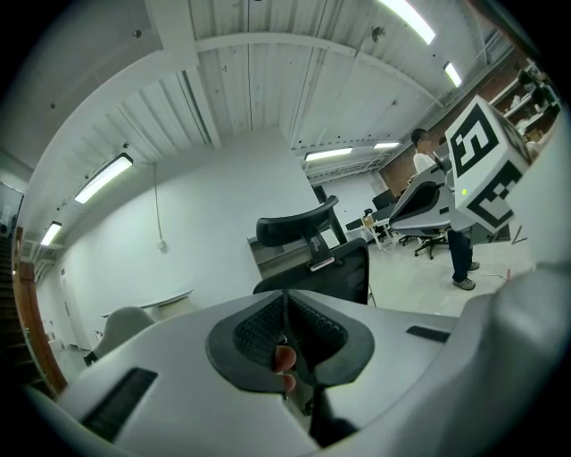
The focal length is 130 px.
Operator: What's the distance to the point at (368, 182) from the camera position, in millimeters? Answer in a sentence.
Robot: The point at (368, 182) is at a depth of 4870mm.
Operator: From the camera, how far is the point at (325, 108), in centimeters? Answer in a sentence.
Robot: The camera sees the point at (325, 108) at a depth of 178.8cm.
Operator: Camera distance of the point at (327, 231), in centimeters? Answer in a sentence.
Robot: In this image, the depth of the point at (327, 231) is roughly 129.3cm.
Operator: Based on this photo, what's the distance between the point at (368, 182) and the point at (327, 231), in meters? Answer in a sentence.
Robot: distance from the point at (368, 182) to the point at (327, 231) is roughly 5.058m
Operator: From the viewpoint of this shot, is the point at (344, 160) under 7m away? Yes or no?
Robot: yes
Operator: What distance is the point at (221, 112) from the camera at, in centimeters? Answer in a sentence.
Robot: Seen from the camera, the point at (221, 112) lies at a depth of 129.4cm.
